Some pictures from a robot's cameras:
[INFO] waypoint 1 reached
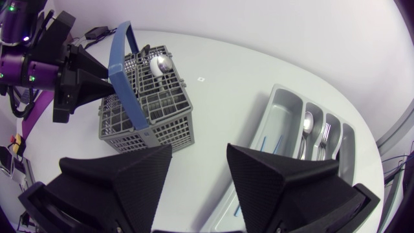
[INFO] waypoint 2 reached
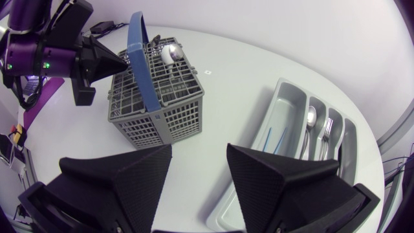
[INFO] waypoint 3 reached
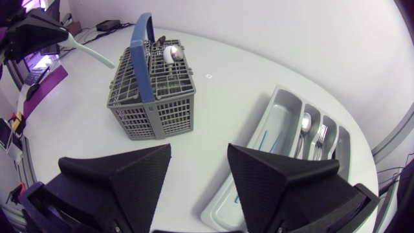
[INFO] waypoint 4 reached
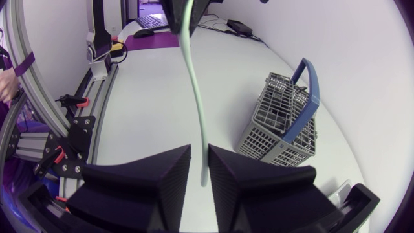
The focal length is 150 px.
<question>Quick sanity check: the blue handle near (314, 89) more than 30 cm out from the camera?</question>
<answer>no</answer>
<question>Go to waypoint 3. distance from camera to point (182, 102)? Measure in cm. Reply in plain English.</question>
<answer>23.6 cm from the camera.</answer>
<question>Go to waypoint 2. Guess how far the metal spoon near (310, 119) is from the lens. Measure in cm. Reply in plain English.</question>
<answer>About 29.0 cm.</answer>
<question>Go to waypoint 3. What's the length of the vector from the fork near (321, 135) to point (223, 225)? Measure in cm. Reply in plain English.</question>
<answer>32.8 cm or so.</answer>
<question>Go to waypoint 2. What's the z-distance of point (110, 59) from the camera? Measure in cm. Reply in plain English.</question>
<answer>That's 19.3 cm.</answer>
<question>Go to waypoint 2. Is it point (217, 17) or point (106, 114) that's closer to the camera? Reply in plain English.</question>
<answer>point (106, 114)</answer>
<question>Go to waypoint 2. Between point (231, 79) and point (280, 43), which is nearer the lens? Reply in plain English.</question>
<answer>Point (231, 79) is nearer the lens.</answer>
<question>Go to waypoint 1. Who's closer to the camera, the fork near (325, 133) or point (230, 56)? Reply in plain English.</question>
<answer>The fork near (325, 133) is closer.</answer>
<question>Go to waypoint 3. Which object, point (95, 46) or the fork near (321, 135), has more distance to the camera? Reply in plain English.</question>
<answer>I think point (95, 46).</answer>
